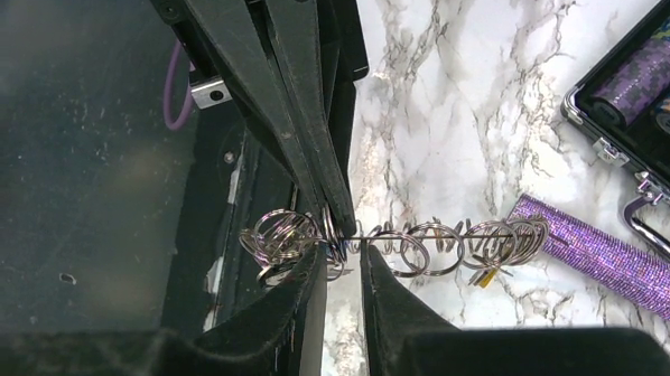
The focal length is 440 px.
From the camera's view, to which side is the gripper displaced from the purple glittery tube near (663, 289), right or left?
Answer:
Left.
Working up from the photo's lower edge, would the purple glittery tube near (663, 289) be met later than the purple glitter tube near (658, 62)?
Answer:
No.
